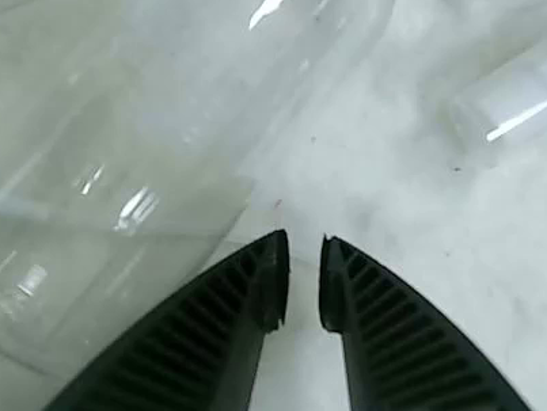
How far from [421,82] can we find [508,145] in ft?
0.09

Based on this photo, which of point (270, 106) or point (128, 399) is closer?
point (128, 399)

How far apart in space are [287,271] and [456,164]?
0.05 meters

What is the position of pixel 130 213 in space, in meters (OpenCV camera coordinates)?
(-0.032, 0.002, 0.142)

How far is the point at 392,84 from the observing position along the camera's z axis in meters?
0.14

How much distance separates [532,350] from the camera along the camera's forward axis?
13.9 centimetres

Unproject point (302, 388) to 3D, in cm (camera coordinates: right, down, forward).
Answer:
(0.7, 4.2, 14.1)

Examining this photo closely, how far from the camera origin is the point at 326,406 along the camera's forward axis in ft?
0.46

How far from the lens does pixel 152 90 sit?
0.466 feet

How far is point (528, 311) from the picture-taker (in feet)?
0.46

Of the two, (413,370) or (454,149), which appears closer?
(413,370)

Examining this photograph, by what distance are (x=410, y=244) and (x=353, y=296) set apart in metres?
0.03

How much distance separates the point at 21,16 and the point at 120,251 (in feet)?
0.19

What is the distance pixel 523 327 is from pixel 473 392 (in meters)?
0.06

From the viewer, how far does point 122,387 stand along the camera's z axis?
0.303ft

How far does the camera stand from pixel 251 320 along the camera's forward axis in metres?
0.11

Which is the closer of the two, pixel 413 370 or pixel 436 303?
pixel 413 370

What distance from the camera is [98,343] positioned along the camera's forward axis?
14.2 cm

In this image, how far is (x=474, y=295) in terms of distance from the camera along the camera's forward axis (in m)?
0.14

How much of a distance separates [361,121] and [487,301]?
0.169ft

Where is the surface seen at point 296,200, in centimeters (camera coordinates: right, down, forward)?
(0.5, -0.1, 14.1)
